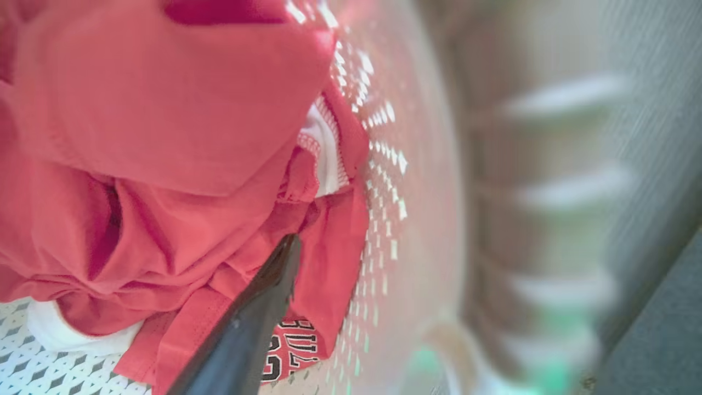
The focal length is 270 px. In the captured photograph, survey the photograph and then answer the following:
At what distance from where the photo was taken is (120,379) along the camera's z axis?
0.512 ft

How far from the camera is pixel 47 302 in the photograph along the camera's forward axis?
13.7cm

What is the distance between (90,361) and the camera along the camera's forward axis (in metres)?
0.153

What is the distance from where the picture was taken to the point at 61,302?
0.140 meters

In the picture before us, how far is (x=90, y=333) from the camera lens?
0.143 m

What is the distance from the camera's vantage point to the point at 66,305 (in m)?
0.141

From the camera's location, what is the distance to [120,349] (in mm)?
157
